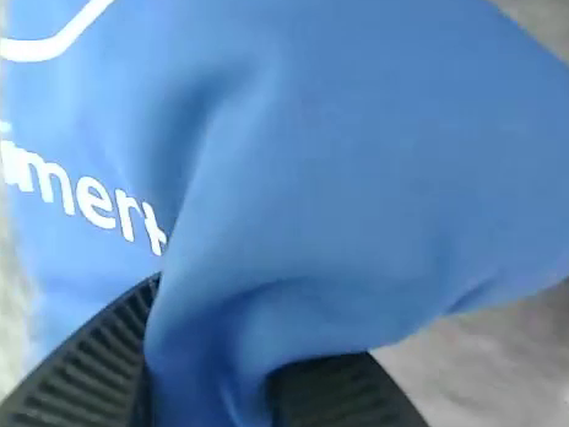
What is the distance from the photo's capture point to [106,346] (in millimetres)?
101

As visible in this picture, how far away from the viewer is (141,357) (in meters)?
0.102

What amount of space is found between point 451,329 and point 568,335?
0.148 feet

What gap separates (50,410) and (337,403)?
0.150 ft

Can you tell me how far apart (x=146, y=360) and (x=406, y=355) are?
5.74 inches

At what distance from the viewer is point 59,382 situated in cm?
9.1

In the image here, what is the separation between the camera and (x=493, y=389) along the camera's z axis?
0.766 ft

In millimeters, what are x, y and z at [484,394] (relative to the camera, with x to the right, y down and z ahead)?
(82, 74, 235)

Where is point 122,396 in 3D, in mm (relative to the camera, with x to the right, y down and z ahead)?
(-27, 30, 91)

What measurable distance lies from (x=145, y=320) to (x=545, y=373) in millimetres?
182

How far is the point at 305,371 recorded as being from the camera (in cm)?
10.1

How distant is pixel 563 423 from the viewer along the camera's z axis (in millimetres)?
243

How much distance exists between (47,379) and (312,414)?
0.044m

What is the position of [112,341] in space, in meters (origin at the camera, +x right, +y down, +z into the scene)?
(-0.032, 0.024, 0.103)

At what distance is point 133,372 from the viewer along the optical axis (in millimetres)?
97

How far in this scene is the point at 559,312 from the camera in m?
0.217

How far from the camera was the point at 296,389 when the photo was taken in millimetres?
96
